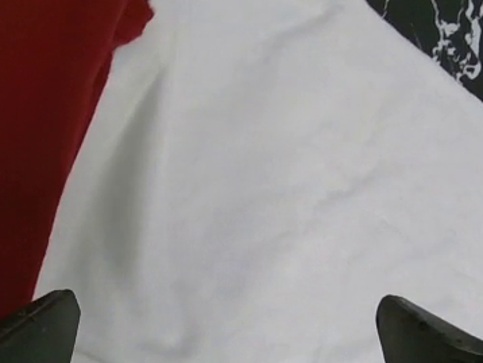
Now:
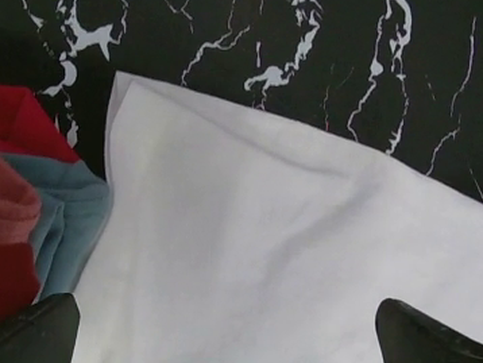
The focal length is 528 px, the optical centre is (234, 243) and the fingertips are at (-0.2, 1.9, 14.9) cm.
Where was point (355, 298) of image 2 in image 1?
[329, 94]
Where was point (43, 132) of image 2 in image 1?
out of view
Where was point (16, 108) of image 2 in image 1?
out of view
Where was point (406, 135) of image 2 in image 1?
out of view
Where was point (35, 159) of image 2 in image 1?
out of view
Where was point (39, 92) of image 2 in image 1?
out of view
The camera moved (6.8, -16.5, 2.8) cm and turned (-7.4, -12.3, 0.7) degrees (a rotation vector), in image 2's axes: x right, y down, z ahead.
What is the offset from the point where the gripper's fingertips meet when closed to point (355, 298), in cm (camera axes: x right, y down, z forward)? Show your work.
In image 1: (329, 94)
Lens distortion: small
Without the rotation = (329, 94) rotated by (7.4, 12.3, -0.7) degrees = (458, 2)
Disparity in y = 2 - 298 = -296 px
Pixels from centre = 2 - 243 = -241 px
Depth = (focal length * move down - pixels from centre * move ahead) / disparity = (528 * (-16.5) - (-241) * 2.8) / (-296) = (-8712 - (-674.8)) / (-296) = -8037.2 / (-296) = 27.2 cm
Right of the camera = (x - centre x) * depth / focal length = (355 - 234) * 27.2 / 528 = 6.2 cm
Down from the camera = (y - centre y) * depth / focal length = (298 - 243) * 27.2 / 528 = 2.8 cm
From the fingertips = (right, down, depth) - fingertips = (6.2, 2.8, 27.2) - (-0.2, 1.9, 14.9) = (6.4, 0.9, 12.3) cm
Between the fingers? no
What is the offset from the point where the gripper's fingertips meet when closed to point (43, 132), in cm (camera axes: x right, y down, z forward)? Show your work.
In image 1: out of view, so can't triangulate
Estimated depth ≈ 20.9 cm
Right of the camera = (x - centre x) * depth / focal length = (43 - 234) * 20.9 / 528 = -7.6 cm
Down from the camera = (y - centre y) * depth / focal length = (132 - 243) * 20.9 / 528 = -4.4 cm
From the fingertips = (right, down, depth) - fingertips = (-7.6, -4.4, 20.9) - (-0.2, 1.9, 14.9) = (-7.4, -6.3, 6.0) cm
Between the fingers? no
